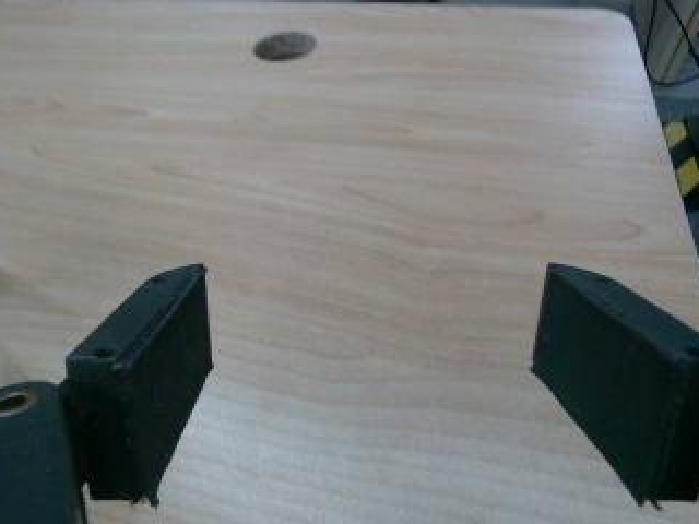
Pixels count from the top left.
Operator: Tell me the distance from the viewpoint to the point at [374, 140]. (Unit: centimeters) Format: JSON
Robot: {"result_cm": 27.4}
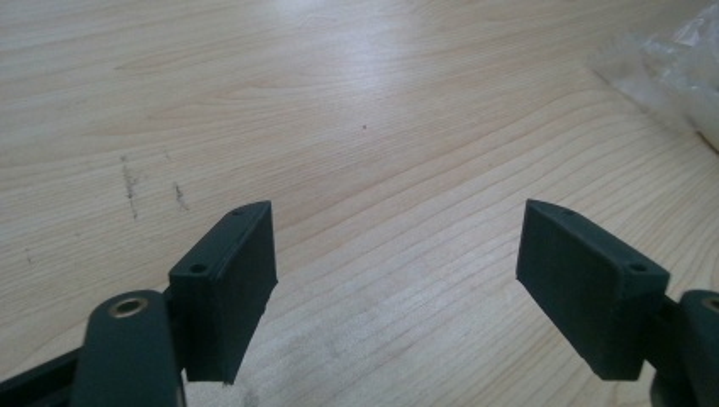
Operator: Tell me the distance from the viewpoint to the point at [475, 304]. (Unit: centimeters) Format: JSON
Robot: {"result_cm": 16.1}
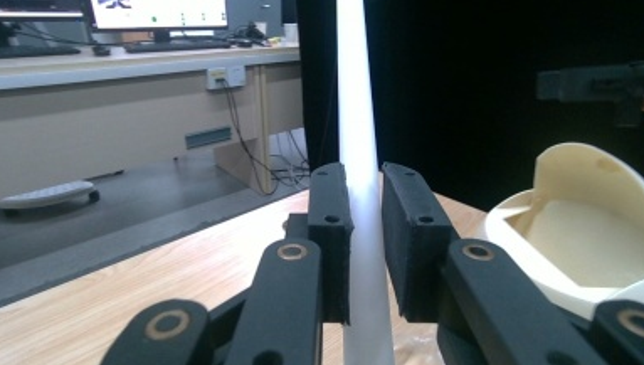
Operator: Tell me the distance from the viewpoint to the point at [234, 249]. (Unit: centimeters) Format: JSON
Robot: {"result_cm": 50.3}
